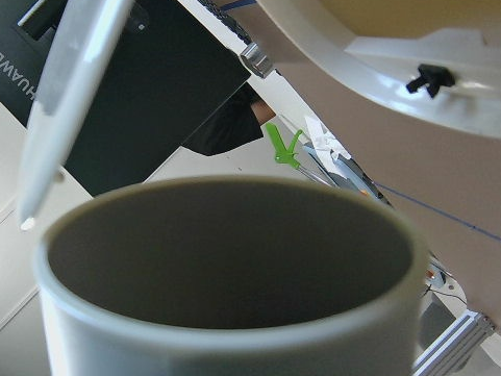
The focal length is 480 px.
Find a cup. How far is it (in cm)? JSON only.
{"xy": [215, 297], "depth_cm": 15.3}
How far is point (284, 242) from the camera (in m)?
0.145
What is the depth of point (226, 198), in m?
0.147
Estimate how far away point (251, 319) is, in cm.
15.2
